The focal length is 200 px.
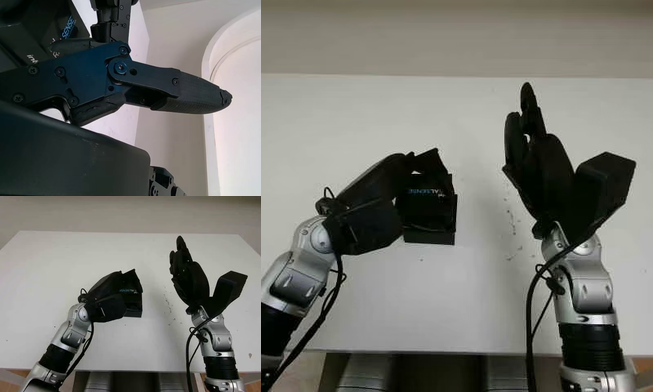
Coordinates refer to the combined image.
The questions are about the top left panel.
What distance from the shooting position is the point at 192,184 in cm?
56.8

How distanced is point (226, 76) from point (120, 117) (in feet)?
1.34

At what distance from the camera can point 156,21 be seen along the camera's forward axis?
96.8 cm

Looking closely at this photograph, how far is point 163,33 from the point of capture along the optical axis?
917mm

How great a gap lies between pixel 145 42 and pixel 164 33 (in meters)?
0.13

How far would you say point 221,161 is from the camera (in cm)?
57.2

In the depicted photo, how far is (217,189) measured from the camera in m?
0.45

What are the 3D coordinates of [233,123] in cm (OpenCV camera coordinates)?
(31.7, 7.9, 61.5)

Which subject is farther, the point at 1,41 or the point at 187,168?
the point at 187,168

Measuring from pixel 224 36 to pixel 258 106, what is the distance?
0.27 m

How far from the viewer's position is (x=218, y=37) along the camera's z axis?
2.247 feet

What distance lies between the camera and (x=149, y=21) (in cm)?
98.1

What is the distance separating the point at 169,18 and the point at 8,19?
873 millimetres

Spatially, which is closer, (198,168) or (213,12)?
(198,168)

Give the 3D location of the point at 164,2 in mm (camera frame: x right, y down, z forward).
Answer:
(177, -488, 1033)

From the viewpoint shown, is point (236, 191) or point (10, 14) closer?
point (10, 14)

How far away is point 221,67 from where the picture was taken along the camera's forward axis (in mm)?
729

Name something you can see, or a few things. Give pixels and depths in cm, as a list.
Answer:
- lid [27,34]: 20.0 cm
